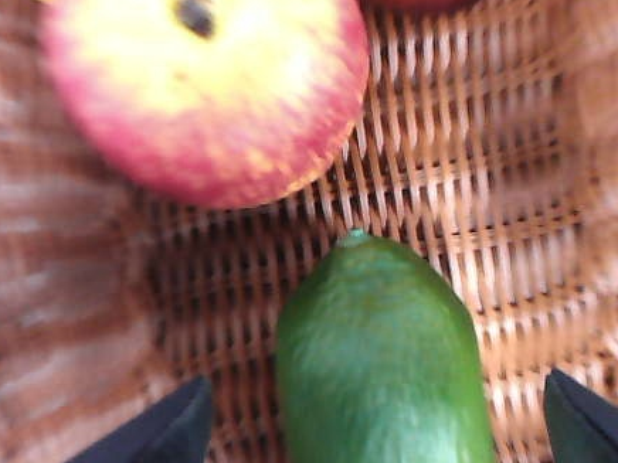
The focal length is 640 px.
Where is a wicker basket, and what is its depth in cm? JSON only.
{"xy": [579, 140], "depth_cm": 19.6}
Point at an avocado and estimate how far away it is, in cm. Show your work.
Position in the image: (377, 363)
Endpoints: (282, 420), (482, 389)
Size in pixels = sqrt((482 - 282)^2 + (420 - 389)^2) = 202 px
True size ≈ 4.8 cm
Depth = focal length * true size / size in pixels = 640 * 4.8 / 202 = 15.2 cm
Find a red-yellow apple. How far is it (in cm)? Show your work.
Position in the image: (204, 34)
Endpoints: (47, 52), (366, 52)
Size in pixels = 366 - 47 = 319 px
True size ≈ 6.6 cm
Depth = focal length * true size / size in pixels = 640 * 6.6 / 319 = 13.2 cm
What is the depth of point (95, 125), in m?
0.13
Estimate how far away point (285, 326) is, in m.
0.16
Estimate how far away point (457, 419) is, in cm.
14.3
